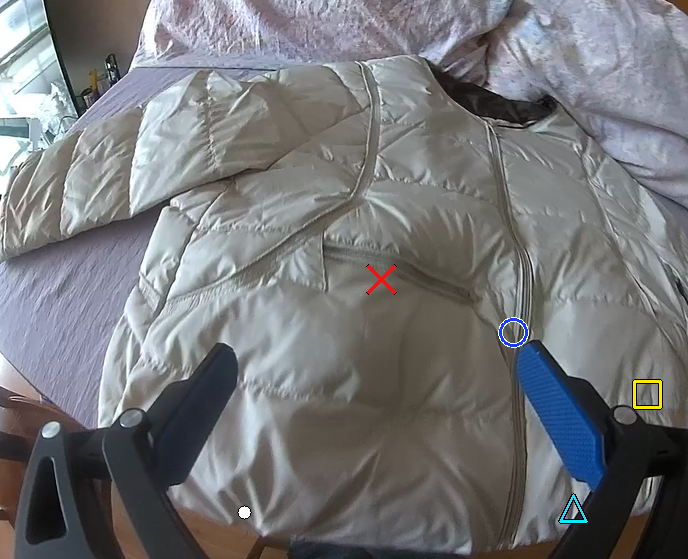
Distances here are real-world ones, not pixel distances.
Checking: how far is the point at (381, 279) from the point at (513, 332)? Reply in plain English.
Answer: That's roughly 109 mm.
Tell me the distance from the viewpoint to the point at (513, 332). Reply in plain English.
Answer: Approximately 226 mm.
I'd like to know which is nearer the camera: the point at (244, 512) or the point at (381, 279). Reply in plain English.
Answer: It's the point at (244, 512).
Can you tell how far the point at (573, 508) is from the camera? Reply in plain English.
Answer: Around 152 mm.
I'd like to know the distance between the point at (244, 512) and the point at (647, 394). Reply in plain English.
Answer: Roughly 305 mm.
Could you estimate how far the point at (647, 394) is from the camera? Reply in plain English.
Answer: The camera is 185 mm from the point at (647, 394).
